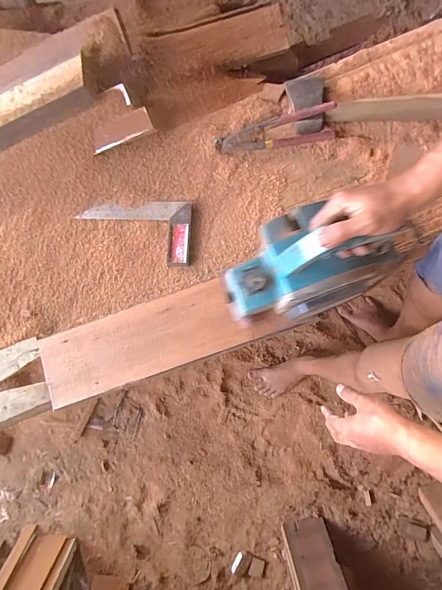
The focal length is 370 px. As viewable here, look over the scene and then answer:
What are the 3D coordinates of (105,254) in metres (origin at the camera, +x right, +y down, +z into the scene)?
(-0.216, -0.075, 0.681)

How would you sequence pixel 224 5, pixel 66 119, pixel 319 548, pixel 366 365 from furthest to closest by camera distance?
pixel 319 548, pixel 224 5, pixel 366 365, pixel 66 119

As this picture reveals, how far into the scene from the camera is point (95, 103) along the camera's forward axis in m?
0.637

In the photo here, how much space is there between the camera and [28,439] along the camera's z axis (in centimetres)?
119.1

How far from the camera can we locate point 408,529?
1135mm

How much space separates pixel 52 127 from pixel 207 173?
285 millimetres

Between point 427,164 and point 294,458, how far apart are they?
1019 millimetres

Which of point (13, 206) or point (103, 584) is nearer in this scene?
point (13, 206)

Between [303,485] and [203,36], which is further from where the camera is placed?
[303,485]

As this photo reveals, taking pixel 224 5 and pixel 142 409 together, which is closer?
pixel 224 5

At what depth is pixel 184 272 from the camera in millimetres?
667

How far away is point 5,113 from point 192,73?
1.289 ft

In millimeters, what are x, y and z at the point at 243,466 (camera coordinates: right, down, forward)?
(72, 554, 1187)

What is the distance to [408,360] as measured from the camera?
62.9 centimetres

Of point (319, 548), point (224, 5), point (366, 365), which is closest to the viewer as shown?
point (366, 365)

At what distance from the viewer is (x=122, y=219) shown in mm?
690

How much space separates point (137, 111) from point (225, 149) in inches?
6.66

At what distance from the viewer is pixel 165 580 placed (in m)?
1.129

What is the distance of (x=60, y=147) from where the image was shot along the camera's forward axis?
0.670 meters

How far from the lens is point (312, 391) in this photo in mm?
1237

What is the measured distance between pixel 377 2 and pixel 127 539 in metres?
2.367

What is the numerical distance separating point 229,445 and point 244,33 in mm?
1155

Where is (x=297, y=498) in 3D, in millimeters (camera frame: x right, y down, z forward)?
(239, 635, 1143)
